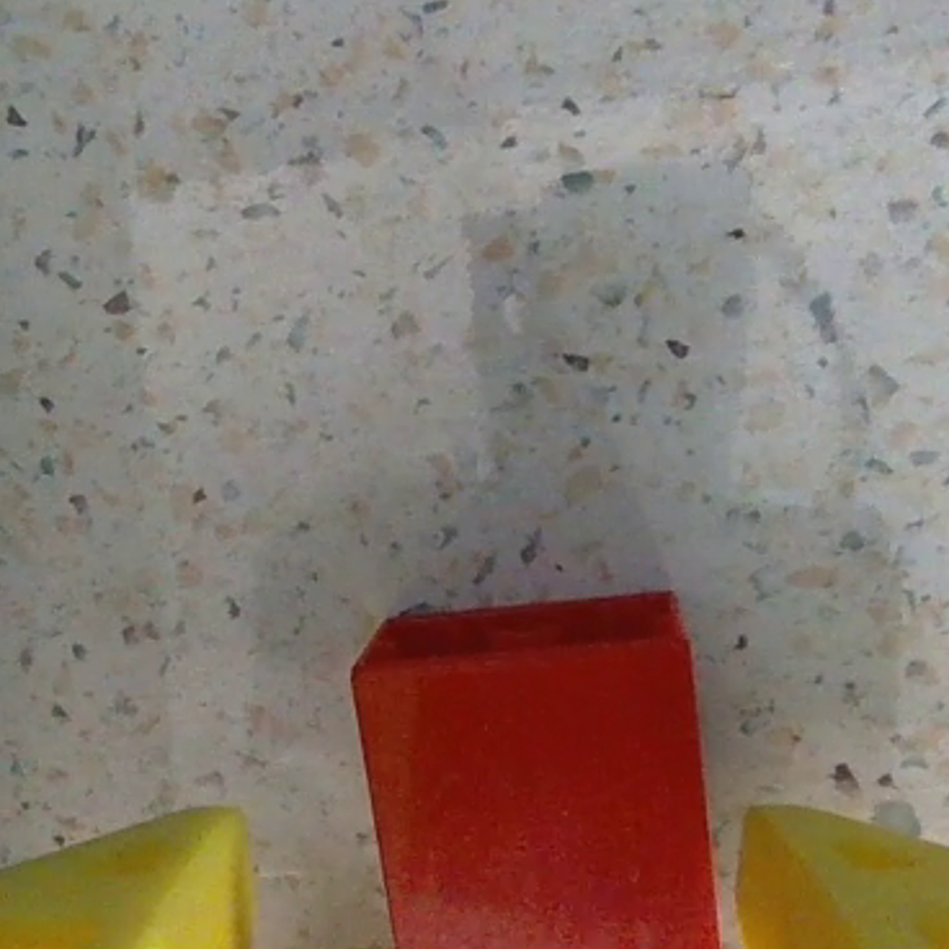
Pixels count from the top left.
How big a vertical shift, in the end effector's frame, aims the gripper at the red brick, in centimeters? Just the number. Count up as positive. +0.4
